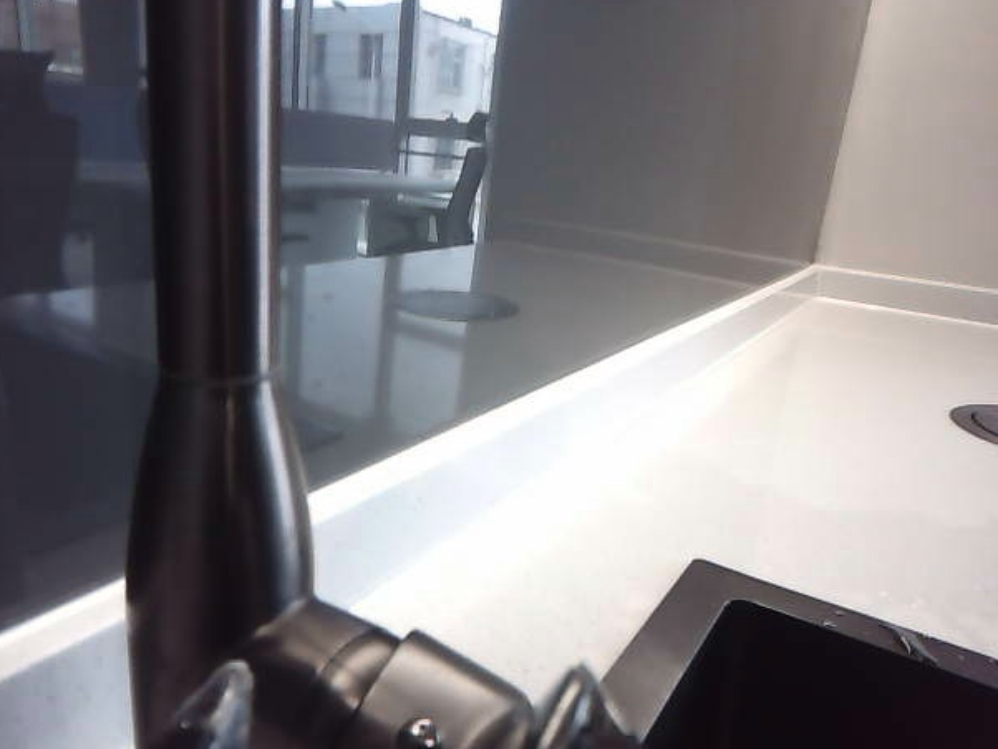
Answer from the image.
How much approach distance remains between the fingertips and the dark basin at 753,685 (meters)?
0.180 meters

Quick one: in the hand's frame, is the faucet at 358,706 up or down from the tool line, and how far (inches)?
Down 1.7 inches

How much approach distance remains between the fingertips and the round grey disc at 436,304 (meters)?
0.291 meters

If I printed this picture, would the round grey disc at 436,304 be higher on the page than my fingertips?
Yes

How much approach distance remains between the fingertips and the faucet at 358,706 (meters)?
0.032 meters

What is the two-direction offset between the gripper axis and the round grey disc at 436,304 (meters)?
Left 0.016 meters, down 0.066 meters

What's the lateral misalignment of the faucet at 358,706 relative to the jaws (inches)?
Left 0.6 inches

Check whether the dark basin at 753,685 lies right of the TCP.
Yes

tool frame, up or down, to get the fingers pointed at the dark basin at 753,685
Down

